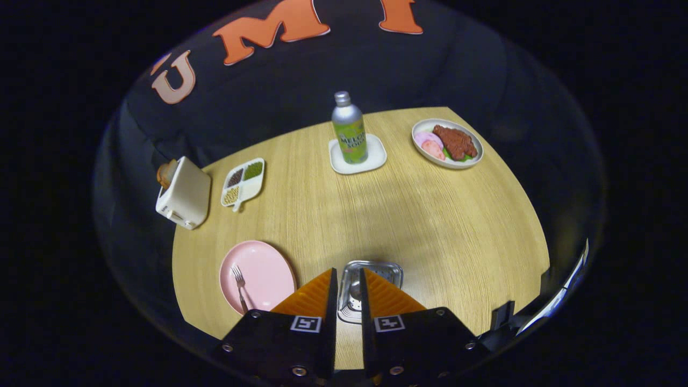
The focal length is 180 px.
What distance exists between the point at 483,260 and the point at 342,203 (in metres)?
0.313

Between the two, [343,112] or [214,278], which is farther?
[214,278]

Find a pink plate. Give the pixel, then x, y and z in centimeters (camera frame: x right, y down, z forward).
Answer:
(266, 269), at (-16.6, 15.8, 30.3)

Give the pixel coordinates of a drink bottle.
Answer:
(349,129)

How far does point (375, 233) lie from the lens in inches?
12.32

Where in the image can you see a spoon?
[353, 292]

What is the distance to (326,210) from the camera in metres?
0.361

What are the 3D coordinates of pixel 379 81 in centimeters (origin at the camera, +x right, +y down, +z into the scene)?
(10.5, -47.1, 46.9)

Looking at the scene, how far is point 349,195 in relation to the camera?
37.0cm

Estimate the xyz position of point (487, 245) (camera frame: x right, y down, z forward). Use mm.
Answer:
(261, 96, 245)

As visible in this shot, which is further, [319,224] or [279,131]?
[279,131]

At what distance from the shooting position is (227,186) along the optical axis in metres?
0.453

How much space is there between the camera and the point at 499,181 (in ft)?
0.993

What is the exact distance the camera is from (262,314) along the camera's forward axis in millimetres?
64

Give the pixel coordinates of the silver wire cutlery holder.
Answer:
(387, 269)

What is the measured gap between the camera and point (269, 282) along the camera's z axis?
0.287 m

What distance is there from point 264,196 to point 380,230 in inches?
11.97

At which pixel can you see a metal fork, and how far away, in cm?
[240,284], 28.8 cm

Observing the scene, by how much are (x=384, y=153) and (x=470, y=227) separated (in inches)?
10.58

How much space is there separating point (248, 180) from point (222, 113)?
39.5cm

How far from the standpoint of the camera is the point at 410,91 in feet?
1.664

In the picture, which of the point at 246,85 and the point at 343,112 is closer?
the point at 343,112

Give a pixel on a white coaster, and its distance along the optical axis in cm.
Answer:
(376, 156), 41.2 cm
